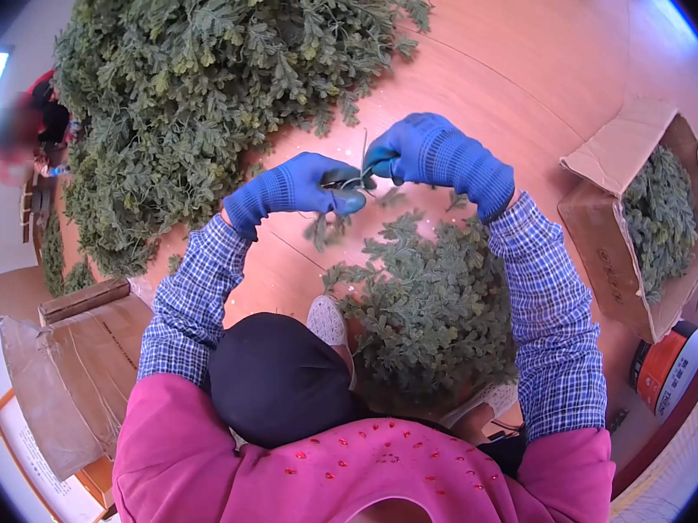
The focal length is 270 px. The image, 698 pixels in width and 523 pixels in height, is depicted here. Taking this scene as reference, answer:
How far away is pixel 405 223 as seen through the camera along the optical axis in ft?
1.647

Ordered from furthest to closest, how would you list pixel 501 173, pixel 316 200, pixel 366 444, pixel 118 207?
pixel 118 207
pixel 316 200
pixel 366 444
pixel 501 173

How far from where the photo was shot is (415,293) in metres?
0.500

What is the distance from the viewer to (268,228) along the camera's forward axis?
62.0cm

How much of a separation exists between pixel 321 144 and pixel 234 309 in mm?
479

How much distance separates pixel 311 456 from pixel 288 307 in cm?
46.1

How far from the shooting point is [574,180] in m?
0.420

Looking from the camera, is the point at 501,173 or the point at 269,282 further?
the point at 269,282

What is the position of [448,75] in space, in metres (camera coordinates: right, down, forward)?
(0.218, -0.409, 0.457)

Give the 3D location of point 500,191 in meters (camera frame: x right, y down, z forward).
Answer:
(0.128, -0.059, 0.196)

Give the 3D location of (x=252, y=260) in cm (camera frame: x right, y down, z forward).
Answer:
(-24.3, -0.3, 64.6)

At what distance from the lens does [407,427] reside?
25.4cm

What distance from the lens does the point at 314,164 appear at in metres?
0.283

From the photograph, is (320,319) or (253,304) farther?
(253,304)

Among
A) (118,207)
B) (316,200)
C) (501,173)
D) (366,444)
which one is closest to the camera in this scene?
(501,173)

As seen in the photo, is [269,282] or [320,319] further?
[269,282]

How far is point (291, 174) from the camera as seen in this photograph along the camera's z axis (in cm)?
27.6

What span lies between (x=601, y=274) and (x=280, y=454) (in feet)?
2.004

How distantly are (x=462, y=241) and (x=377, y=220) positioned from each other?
180 mm

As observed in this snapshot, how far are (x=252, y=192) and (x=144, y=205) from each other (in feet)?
1.686

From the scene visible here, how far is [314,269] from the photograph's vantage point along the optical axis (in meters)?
0.600

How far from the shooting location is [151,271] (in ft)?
2.552

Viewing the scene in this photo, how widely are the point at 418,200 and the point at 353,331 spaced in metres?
0.319
